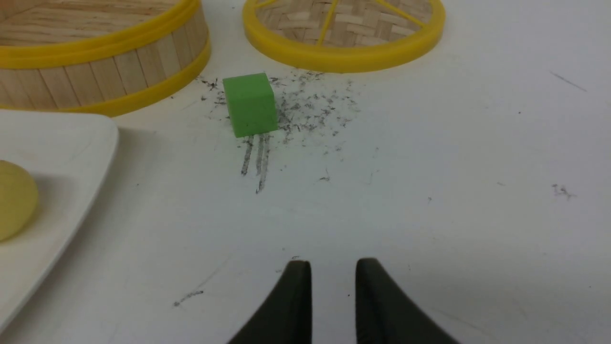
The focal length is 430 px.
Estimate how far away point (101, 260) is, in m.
0.257
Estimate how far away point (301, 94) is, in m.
0.380
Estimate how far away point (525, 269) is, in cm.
24.6
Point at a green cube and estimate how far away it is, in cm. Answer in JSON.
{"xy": [249, 92], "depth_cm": 32.0}
